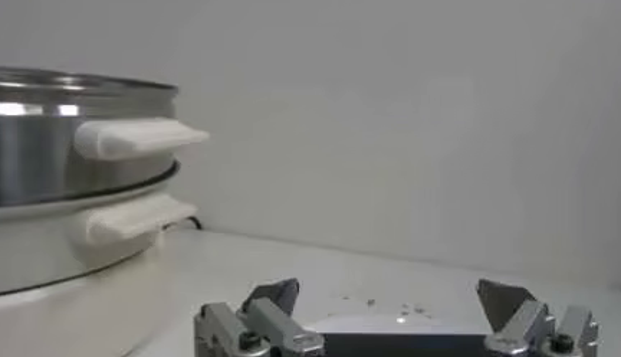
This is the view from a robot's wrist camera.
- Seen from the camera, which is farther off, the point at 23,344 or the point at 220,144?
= point at 220,144
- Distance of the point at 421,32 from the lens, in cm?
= 61.0
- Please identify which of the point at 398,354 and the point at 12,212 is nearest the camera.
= point at 398,354
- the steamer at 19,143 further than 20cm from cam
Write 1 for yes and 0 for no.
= 1
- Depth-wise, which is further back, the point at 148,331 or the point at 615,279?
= point at 615,279
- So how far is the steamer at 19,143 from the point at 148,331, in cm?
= 21.0
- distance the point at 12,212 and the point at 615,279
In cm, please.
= 68.1
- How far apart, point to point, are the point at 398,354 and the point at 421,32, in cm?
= 53.6
